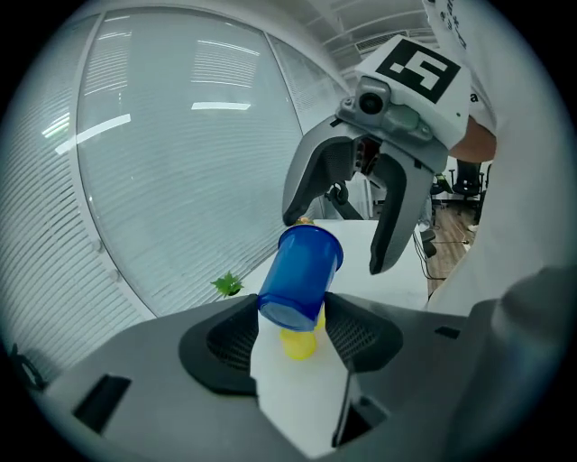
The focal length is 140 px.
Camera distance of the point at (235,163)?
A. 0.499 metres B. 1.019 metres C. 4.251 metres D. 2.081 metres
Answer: A
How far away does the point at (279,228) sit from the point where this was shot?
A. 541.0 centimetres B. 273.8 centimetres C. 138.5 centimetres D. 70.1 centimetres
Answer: D
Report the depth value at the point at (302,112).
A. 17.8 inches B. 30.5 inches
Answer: B
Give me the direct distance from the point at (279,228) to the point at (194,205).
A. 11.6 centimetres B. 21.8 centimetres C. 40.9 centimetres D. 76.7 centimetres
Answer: C
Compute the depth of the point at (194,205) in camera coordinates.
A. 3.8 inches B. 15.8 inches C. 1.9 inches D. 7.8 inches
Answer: B
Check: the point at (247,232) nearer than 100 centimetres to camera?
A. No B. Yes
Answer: B
